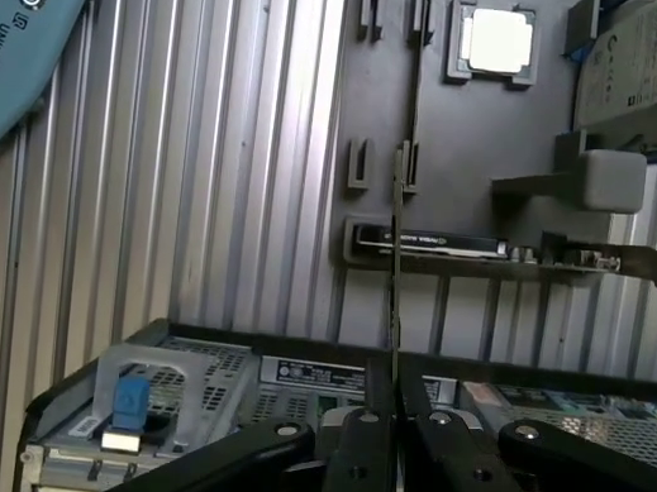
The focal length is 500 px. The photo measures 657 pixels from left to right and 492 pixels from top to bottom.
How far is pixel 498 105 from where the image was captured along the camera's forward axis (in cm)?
35.8

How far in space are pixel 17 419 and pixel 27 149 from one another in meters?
0.20

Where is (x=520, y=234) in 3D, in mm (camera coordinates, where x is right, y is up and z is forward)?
(144, 9, 366)

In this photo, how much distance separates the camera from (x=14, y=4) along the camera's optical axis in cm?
31.7

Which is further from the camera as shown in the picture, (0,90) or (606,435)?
(0,90)

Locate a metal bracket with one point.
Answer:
(647,263)

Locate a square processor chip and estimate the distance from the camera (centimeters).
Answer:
(500, 42), 34.2 centimeters

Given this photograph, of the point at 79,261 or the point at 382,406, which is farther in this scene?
the point at 79,261

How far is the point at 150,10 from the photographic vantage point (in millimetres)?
360

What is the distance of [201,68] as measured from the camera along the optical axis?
366 mm

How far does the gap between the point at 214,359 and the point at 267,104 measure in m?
0.18

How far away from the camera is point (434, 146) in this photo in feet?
1.18

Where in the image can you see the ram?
(398,256)

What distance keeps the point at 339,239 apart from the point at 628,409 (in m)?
0.24

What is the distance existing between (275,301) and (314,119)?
0.14 meters

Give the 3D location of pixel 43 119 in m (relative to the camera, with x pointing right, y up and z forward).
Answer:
(-0.205, 0.091, 0.363)

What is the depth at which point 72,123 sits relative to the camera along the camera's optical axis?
0.36 metres

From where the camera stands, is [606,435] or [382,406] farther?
[606,435]

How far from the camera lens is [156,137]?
36.5 cm

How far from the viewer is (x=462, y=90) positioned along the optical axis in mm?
357
